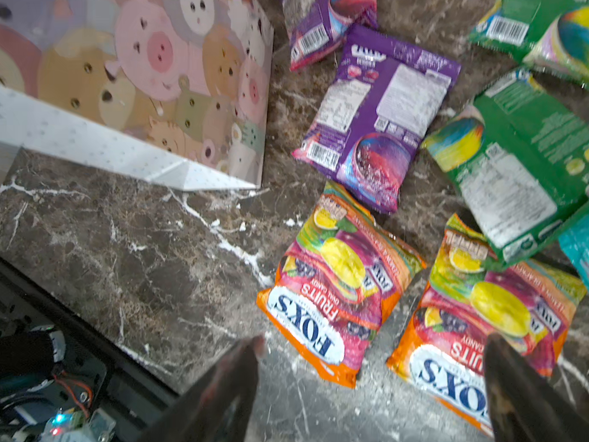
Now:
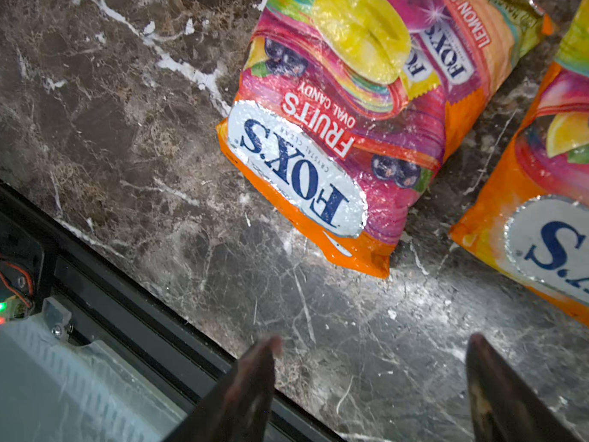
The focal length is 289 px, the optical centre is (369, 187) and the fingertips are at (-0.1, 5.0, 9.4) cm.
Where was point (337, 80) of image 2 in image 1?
[331, 281]
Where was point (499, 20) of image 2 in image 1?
[402, 263]
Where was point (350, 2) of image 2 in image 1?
[339, 250]
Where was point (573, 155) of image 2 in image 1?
[434, 327]
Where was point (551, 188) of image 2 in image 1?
[427, 342]
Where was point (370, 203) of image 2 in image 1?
[346, 346]
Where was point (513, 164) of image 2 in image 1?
[412, 328]
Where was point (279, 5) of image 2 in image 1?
[304, 244]
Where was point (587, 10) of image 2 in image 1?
[438, 261]
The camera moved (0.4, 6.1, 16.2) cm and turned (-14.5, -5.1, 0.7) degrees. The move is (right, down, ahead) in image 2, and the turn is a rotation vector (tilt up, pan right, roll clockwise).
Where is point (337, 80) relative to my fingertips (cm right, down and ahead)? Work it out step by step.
Match in image 1: (331, 281)
Lens distortion: small, but non-square pixels can throw off triangulation
Estimated depth ~ 13.7 cm
Right of the camera ~ -1.5 cm
Down from the camera ~ -4.7 cm
Offset = (right, down, depth) - fingertips = (-1.5, -4.7, 13.7) - (-0.1, 5.0, 9.4) = (-1.4, -9.7, 4.3) cm
Is that point where the fingertips would close? no
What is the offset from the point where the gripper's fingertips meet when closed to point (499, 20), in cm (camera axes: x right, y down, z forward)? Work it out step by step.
Match in image 1: (402, 263)
Lens distortion: small, but non-square pixels can throw off triangulation
Estimated depth ~ 11.8 cm
Right of the camera ~ 5.3 cm
Down from the camera ~ -6.4 cm
Offset = (right, down, depth) - fingertips = (5.3, -6.4, 11.8) - (-0.1, 5.0, 9.4) = (5.4, -11.4, 2.4) cm
Is that point where the fingertips would close? no
